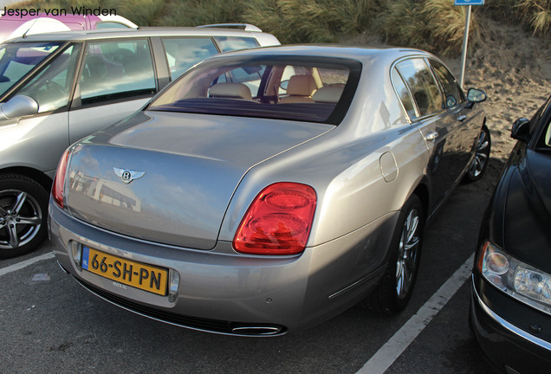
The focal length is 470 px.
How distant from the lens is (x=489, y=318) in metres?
2.00

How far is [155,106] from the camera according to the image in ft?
10.3

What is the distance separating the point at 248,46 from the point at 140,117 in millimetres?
3136

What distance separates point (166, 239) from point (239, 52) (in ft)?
6.08

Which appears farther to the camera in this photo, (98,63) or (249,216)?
(98,63)

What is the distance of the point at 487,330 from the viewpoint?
202 centimetres

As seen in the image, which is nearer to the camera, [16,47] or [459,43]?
[16,47]

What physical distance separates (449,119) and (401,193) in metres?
1.48

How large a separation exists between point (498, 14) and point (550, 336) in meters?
9.95

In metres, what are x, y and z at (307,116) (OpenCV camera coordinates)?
(0.18, -0.39, 2.62)

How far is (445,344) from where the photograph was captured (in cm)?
259

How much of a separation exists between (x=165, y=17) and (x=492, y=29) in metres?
9.93

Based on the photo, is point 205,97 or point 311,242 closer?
point 311,242

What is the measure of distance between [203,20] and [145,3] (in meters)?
3.20

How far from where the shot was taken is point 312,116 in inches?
103

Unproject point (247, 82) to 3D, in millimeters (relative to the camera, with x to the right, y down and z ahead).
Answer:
(-239, -886, 3998)

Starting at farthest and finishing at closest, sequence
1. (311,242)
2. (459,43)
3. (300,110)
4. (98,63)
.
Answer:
(459,43), (98,63), (300,110), (311,242)

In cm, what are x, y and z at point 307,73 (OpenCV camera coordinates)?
(25, -87, 360)

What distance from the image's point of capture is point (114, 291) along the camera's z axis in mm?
2246

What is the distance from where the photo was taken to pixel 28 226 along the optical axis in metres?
3.69

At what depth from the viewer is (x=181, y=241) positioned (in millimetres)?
2078

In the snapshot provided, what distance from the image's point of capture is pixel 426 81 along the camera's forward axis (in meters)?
3.61

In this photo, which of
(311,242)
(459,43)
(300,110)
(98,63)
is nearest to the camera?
(311,242)
